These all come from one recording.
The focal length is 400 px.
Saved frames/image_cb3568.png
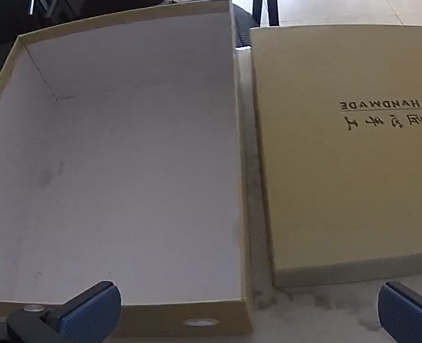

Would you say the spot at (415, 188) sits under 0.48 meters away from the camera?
Yep
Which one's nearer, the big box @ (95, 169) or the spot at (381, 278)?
The spot at (381, 278) is nearer.
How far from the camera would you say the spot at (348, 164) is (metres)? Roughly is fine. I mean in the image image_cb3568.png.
0.34 meters or so.
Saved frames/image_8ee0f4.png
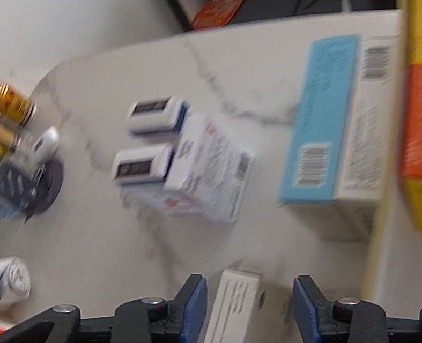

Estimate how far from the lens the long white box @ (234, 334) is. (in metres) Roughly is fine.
I'd say 0.24 meters.
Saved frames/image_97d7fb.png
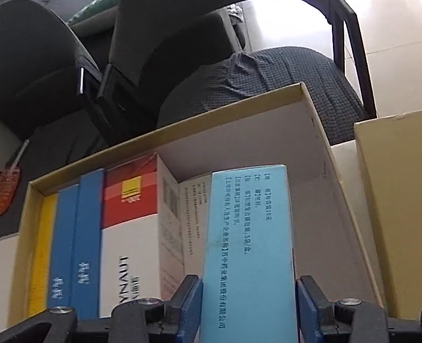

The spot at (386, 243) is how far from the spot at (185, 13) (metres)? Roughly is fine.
Somewhere around 0.79 meters.
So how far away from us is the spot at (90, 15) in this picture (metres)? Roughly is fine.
Roughly 1.03 meters from the viewpoint.
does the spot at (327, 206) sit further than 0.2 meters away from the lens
Yep
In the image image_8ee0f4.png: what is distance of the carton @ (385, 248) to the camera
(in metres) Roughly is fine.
Somewhere near 0.18 meters.
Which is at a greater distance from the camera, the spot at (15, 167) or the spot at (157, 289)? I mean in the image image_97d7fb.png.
That's the spot at (15, 167).
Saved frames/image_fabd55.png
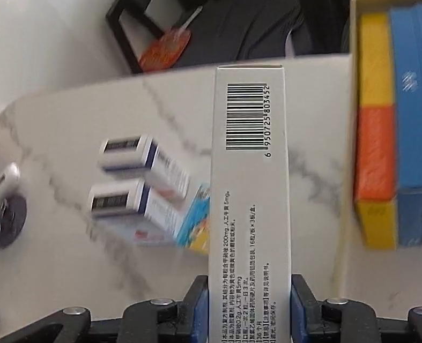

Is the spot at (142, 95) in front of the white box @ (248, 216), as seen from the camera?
Nope
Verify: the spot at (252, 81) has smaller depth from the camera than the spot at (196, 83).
Yep
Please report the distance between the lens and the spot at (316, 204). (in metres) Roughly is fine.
About 0.36 meters from the camera.
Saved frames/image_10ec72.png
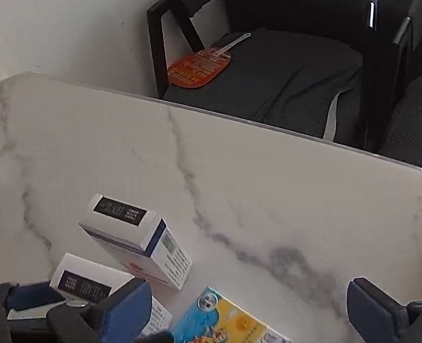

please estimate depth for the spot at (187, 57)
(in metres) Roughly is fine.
It's roughly 1.04 meters from the lens.
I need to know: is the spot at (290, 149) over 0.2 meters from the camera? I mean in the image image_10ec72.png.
Yep
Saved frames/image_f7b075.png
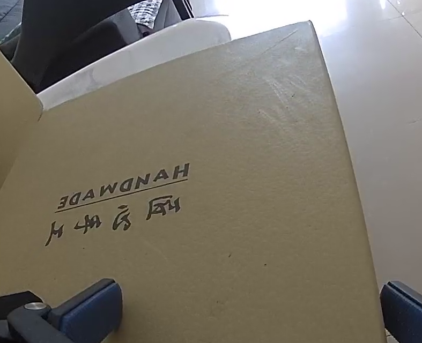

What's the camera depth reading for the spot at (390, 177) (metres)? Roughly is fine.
Around 1.01 meters.
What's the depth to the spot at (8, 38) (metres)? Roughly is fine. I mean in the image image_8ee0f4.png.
Maybe 0.68 meters.
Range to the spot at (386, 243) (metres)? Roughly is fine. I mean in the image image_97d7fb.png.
Estimated at 0.25 meters.
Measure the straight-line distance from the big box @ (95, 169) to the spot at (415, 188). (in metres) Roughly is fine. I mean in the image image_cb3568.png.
Just about 0.32 meters.
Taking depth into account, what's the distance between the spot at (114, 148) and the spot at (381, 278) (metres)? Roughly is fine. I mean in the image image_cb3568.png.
Close to 0.30 meters.
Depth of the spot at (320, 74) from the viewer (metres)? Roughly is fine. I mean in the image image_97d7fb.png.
Looks like 0.86 meters.
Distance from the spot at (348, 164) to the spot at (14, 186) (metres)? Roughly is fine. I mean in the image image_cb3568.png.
About 0.33 meters.
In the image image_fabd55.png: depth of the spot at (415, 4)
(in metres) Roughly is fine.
It's about 0.29 meters away.
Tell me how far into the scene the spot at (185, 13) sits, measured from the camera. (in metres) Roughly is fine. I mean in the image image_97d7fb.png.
Around 0.89 meters.
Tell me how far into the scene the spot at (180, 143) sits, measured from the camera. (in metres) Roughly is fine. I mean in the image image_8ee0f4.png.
I'd say 0.32 meters.
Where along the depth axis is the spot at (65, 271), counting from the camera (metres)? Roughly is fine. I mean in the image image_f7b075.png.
About 0.17 meters.
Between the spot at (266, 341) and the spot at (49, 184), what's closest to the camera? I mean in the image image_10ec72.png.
That would be the spot at (266, 341).
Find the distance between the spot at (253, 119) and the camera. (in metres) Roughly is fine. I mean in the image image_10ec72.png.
That's 0.85 meters.
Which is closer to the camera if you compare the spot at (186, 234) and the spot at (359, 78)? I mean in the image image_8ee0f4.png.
The spot at (359, 78), by the look of it.
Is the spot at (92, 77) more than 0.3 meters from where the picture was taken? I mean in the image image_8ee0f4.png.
Yep
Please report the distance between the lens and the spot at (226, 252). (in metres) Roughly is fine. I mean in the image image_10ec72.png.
0.33 meters, roughly.
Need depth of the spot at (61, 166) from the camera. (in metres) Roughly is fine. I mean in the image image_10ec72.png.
About 0.45 meters from the camera.
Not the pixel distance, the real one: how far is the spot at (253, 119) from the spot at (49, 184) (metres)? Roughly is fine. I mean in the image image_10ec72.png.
It's about 0.51 meters.
